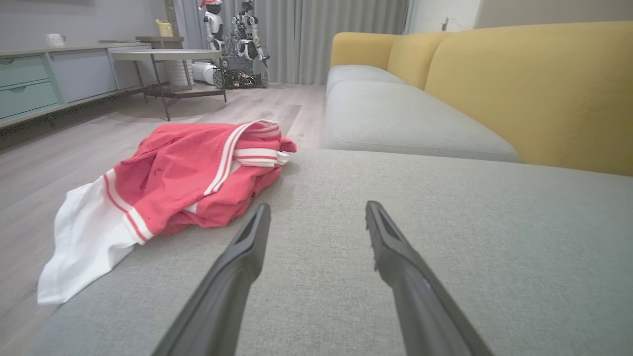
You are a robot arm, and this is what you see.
Which is closer to where the photo was taken from, the low table seen at 163,54 or the surface at 342,248? surface at 342,248
Give me the depth of the garment seen at 187,178. [mm] 294
What is the distance between the camera and the surface at 450,115? [mm] 850
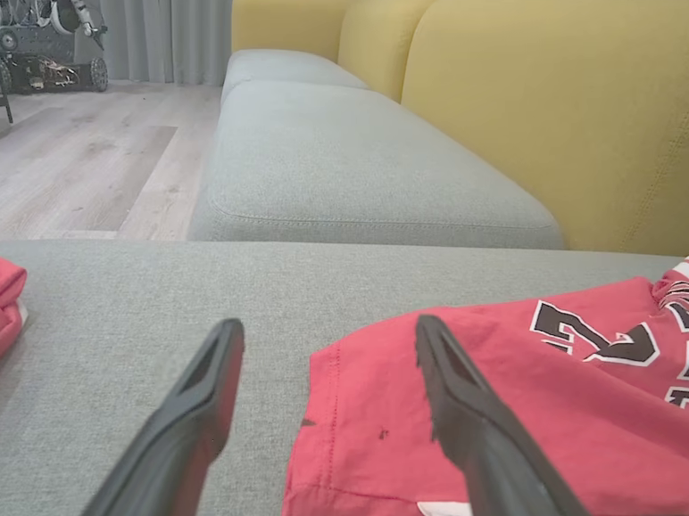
Which is closer to where the photo was taken from, the surface at 264,223 or the surface at 406,504? surface at 406,504
Give me the depth of the yellow backrest seen at 629,104. [mm] 637
What is the distance between the camera and the surface at 585,430? [mm] 226
